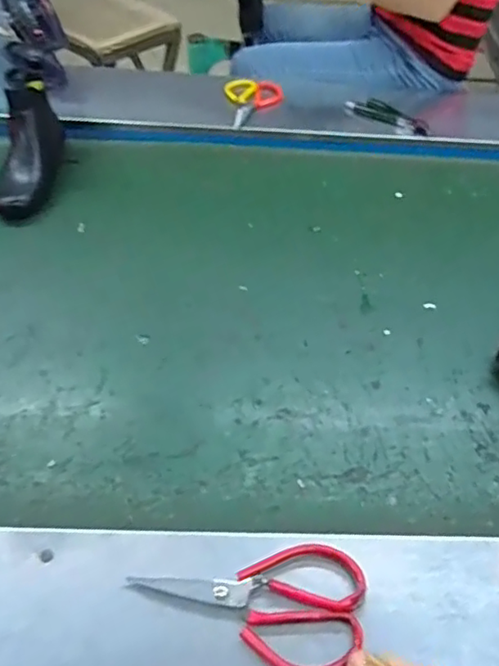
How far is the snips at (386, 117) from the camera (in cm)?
113.5
